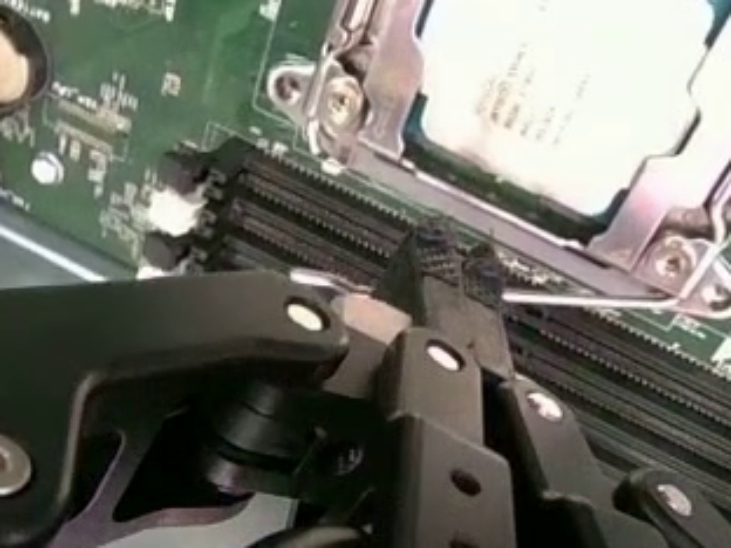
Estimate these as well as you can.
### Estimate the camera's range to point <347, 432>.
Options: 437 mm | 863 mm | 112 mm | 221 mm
112 mm

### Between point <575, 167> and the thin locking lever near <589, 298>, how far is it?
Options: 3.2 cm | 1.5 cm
3.2 cm

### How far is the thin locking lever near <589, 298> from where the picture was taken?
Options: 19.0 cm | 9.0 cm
19.0 cm

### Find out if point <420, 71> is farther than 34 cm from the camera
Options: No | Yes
No

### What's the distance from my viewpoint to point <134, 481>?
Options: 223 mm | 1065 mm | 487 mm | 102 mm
102 mm

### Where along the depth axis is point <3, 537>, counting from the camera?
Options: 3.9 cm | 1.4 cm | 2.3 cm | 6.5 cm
6.5 cm

